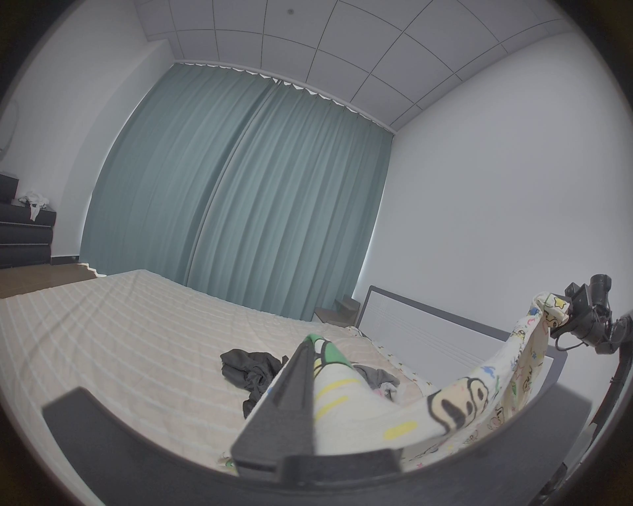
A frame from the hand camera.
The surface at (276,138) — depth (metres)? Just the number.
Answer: 1.55
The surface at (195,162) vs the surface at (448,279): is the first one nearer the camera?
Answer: no
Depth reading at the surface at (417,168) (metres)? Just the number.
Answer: 1.39
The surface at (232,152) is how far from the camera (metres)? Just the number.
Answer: 1.44
